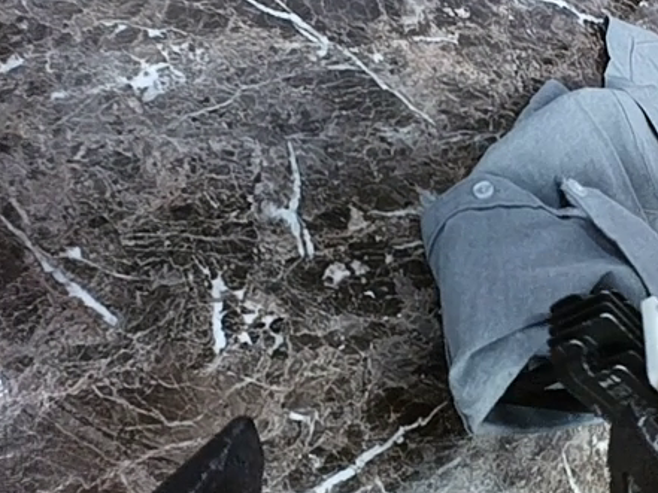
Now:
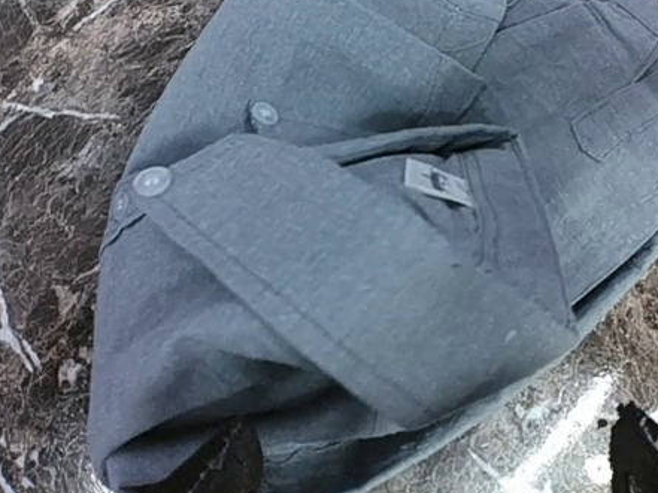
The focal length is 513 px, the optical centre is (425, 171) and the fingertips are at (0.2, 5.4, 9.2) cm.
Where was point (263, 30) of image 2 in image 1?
[574, 139]
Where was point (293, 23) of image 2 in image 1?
[588, 145]
